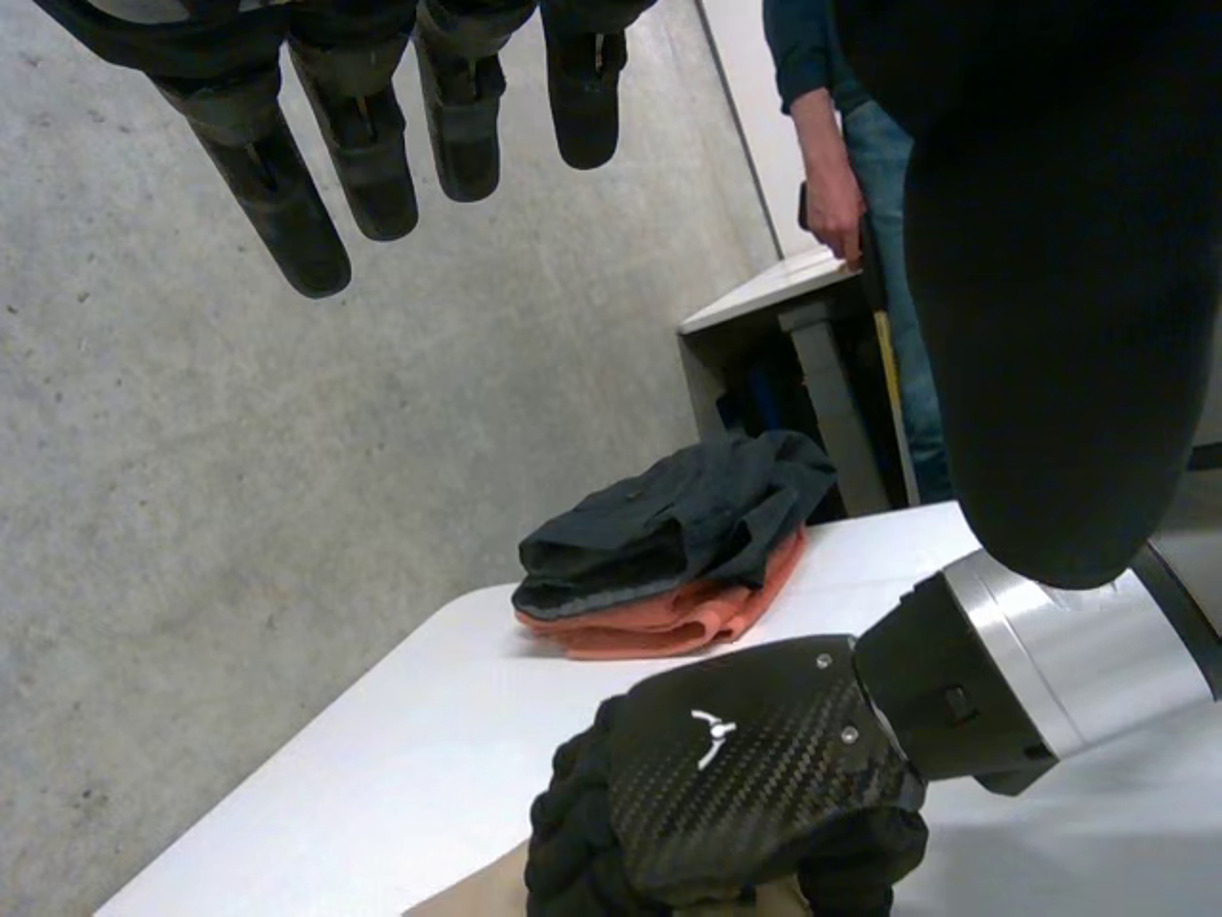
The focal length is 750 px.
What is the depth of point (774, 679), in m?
0.258
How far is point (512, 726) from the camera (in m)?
0.578
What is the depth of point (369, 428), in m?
0.897
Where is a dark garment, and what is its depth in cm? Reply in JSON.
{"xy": [711, 511], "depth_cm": 57.4}
